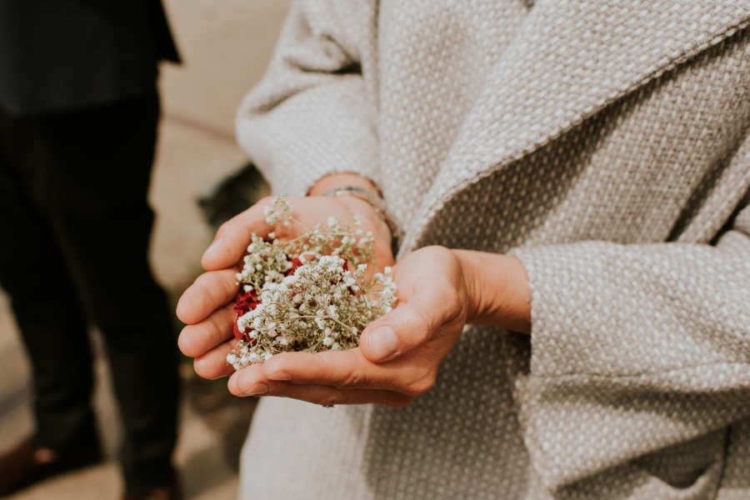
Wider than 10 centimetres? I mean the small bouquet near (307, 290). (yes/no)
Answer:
no
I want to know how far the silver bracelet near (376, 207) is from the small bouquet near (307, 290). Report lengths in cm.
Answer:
9.6 centimetres
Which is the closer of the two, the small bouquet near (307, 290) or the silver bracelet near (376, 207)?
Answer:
the small bouquet
